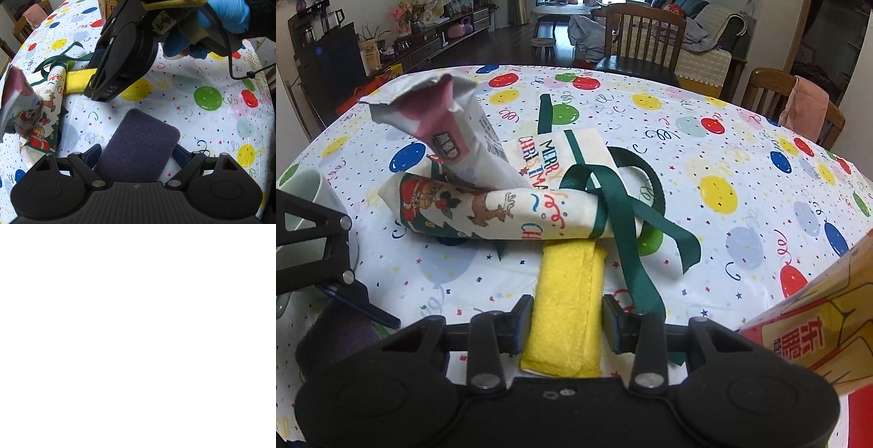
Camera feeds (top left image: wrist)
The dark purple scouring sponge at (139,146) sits 12.6 centimetres from the camera.
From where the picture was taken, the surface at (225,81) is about 19.6 centimetres away.
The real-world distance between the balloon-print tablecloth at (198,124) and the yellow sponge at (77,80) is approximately 19.6 centimetres.
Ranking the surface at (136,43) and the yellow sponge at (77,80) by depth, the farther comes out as the yellow sponge at (77,80).
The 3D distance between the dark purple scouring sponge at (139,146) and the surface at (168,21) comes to 11.2 centimetres.
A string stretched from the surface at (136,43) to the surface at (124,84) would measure 3.4 centimetres.
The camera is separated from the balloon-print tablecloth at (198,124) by 17.5 centimetres.
